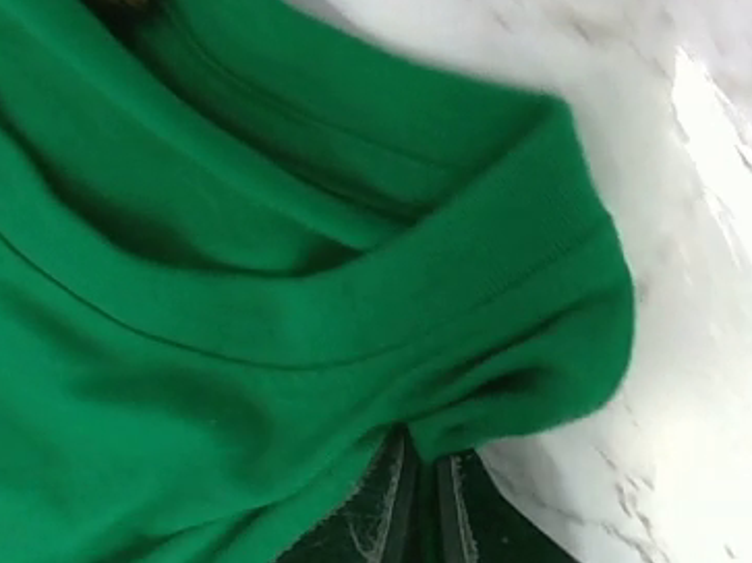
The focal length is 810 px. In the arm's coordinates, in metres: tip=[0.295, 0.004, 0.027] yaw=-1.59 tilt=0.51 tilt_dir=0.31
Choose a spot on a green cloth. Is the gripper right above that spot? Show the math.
Green cloth: at (121, 294)
Going straight down, the gripper lands at: (427, 450)
Gap right in the picture ≈ -0.063 m
Gap up in the picture ≈ 0.023 m
Picture right, in the arm's axes = (cos(yaw), sin(yaw)) = (cos(-1.59), sin(-1.59)) = (-0.019, -1.000)
Picture up, in the arm's axes = (-sin(yaw), cos(yaw)) = (1.000, -0.019)
Move = gap right · picture right + gap up · picture up = -0.063 · (-0.019, -1.000) + 0.023 · (1.000, -0.019) = (0.024, 0.063) m
New position = tip + move = (0.295, 0.004) + (0.024, 0.063) = (0.319, 0.067) m
Distance to move = √(0.024² + 0.063²) = 0.067 m
Lined up (within 0.02 m)? 0.067 ≥ 0.02, so no
